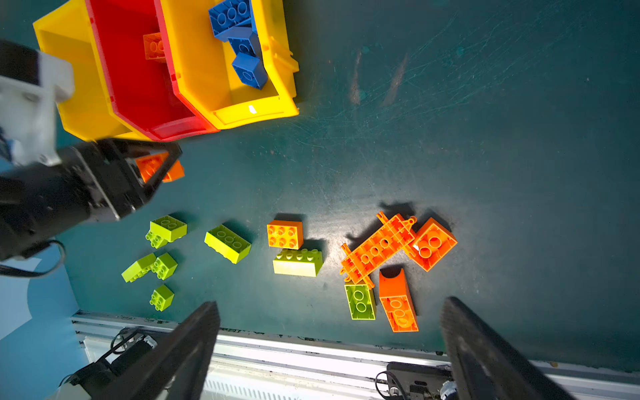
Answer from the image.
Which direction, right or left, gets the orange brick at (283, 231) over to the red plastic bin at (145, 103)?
Left.
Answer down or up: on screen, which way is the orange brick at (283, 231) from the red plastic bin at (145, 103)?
Down.
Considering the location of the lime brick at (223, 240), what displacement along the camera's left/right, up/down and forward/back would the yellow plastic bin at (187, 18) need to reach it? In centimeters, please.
0.1 cm right, 26.2 cm down and 9.2 cm forward.
